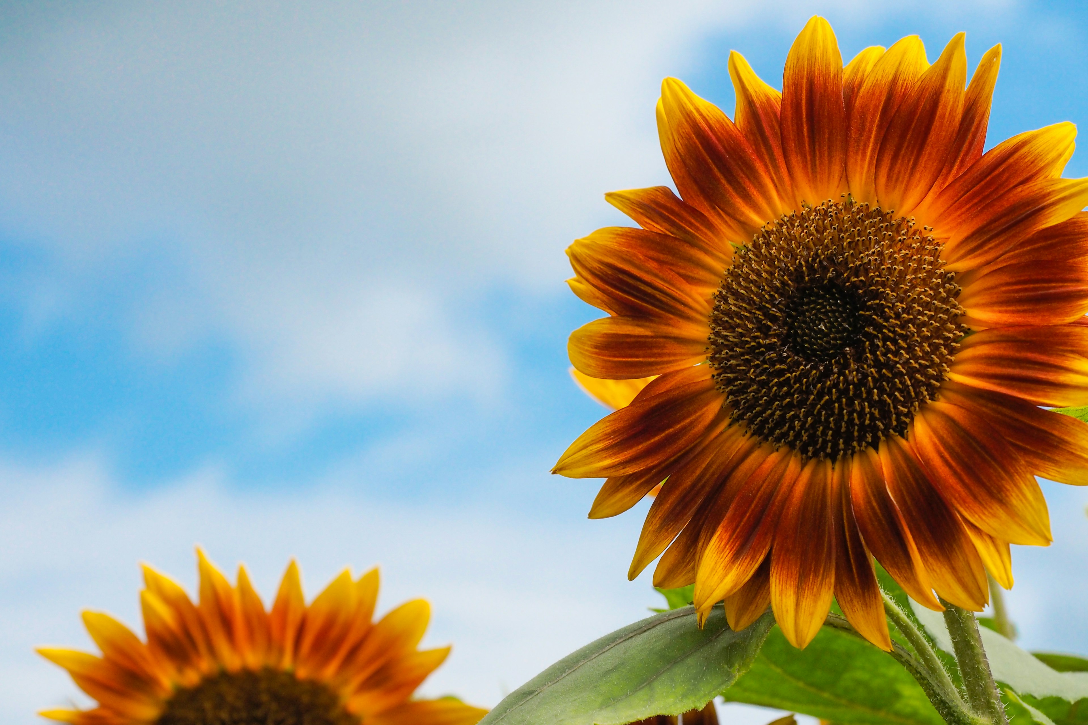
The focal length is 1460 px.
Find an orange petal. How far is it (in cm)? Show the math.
Position in the image: (856, 570)
Endpoints: (837, 463), (880, 648)
Span in pixels = sqrt((880 - 837)**2 + (648 - 463)**2) = 190 px
Actual span ~ 5.2 cm
Distance = focal length * actual span / span in pixels = 1460 * 5.2 / 190 = 40.0 cm
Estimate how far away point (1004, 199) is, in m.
0.405
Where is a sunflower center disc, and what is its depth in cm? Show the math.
Position in the image: (835, 327)
Endpoints: (748, 425), (924, 229)
Span in pixels = sqrt((924 - 748)**2 + (425 - 229)**2) = 263 px
Actual span ~ 7.9 cm
Distance = focal length * actual span / span in pixels = 1460 * 7.9 / 263 = 43.9 cm
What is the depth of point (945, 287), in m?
0.425
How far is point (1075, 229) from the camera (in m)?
0.395
